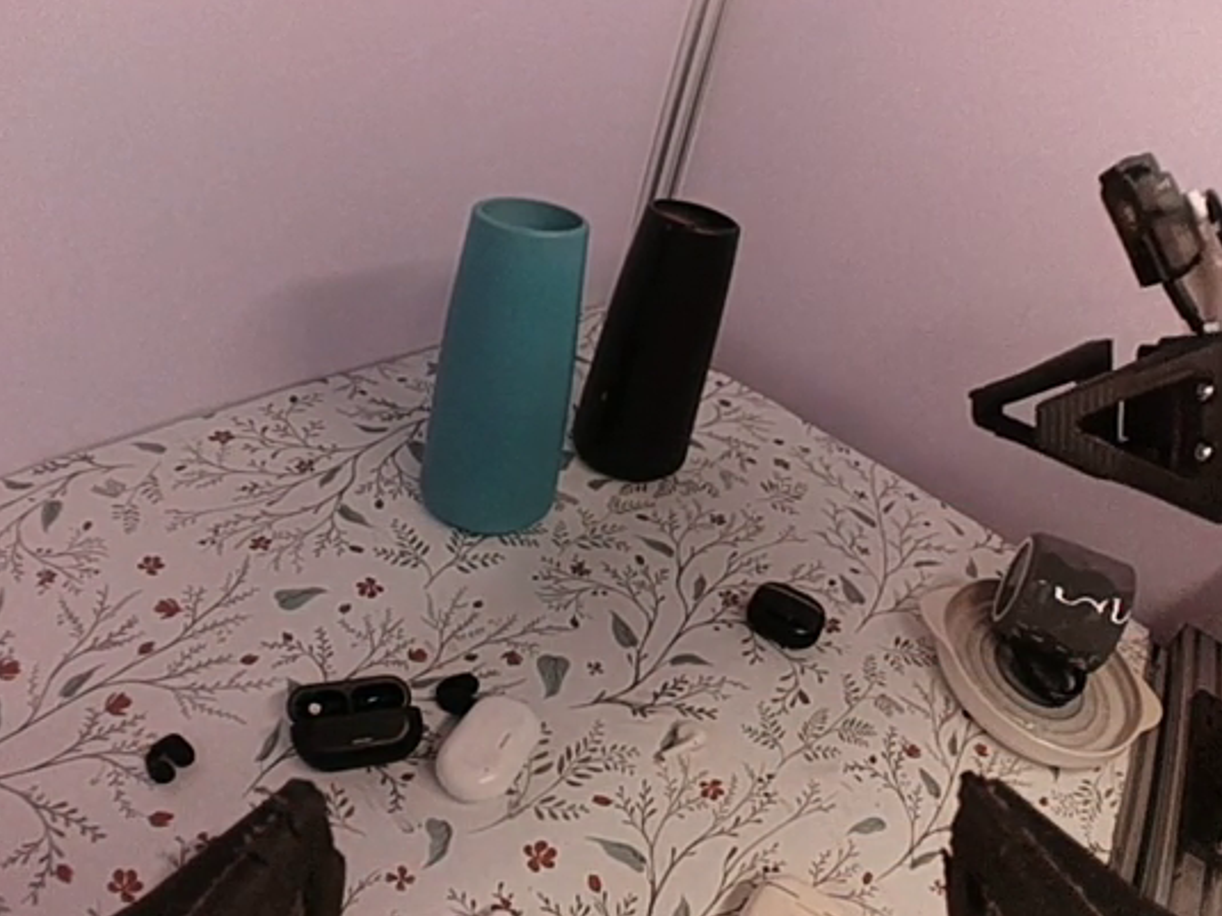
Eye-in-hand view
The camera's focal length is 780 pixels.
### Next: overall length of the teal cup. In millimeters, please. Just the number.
221

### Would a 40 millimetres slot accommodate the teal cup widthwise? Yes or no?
No

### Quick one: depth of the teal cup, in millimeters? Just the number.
454

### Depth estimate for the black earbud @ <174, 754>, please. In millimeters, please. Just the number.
311

